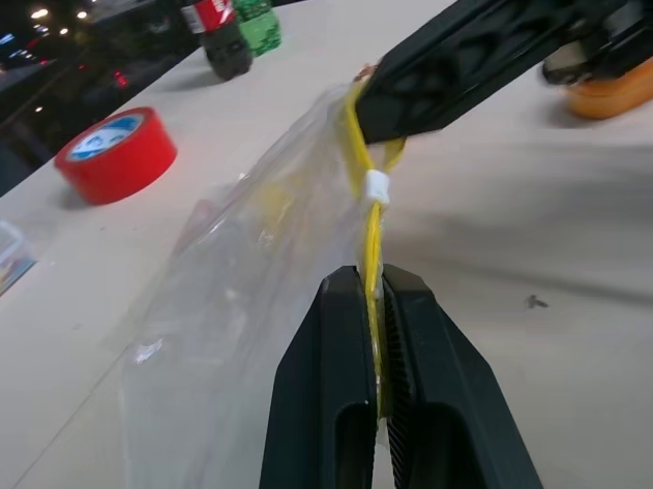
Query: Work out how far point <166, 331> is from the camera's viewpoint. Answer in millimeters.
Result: I'd estimate 227 millimeters.
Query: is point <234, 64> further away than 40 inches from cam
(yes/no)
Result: no
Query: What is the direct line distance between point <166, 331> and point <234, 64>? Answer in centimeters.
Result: That's roughly 40.4 centimeters.
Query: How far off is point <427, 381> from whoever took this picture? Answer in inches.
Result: It's 2.4 inches away.
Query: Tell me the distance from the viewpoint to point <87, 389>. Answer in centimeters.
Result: Approximately 21.5 centimeters.
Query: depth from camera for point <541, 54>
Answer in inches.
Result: About 4.4 inches from the camera.
